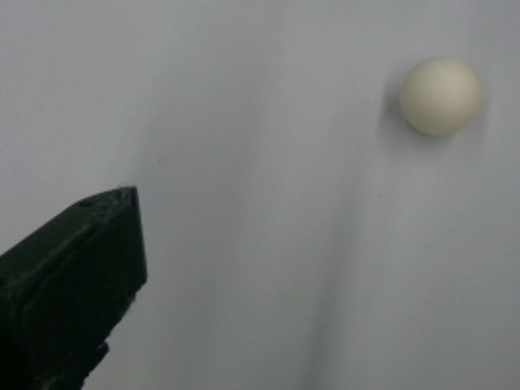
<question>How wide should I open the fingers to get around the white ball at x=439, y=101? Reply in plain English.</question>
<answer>That'd be about 38 mm.</answer>
